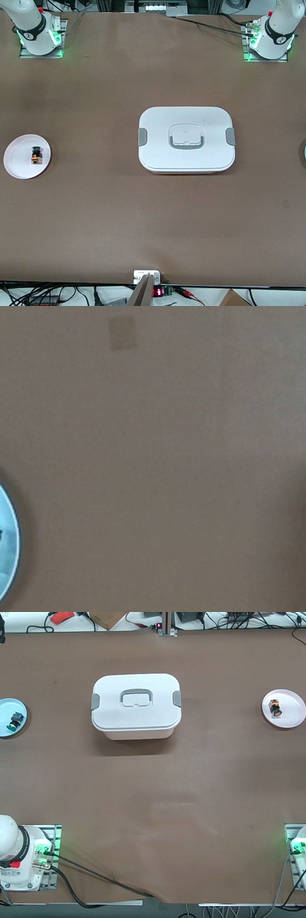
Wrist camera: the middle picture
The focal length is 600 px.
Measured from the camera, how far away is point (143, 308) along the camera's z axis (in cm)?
57.5

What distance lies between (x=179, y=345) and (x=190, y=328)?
18 millimetres

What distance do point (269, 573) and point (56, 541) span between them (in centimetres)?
21.0

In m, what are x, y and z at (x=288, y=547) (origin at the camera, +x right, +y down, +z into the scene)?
(0.132, 0.087, 0.584)

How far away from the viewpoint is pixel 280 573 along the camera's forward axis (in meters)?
0.584

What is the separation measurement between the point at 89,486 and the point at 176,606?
0.474ft

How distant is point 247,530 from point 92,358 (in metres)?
0.219

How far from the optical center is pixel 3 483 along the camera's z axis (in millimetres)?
572

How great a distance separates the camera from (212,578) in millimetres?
581

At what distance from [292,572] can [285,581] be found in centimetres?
1.2

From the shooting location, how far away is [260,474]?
1.910 feet

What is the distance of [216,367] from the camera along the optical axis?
0.579 metres

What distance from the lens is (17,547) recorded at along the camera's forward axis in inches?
21.80

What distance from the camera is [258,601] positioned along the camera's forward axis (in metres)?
0.584

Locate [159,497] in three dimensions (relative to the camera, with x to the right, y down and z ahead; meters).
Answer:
(0.006, 0.038, 0.578)

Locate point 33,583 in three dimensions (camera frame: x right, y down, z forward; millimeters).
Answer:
(-116, 121, 574)

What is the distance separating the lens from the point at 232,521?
1.908ft

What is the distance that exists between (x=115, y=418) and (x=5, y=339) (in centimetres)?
12.3
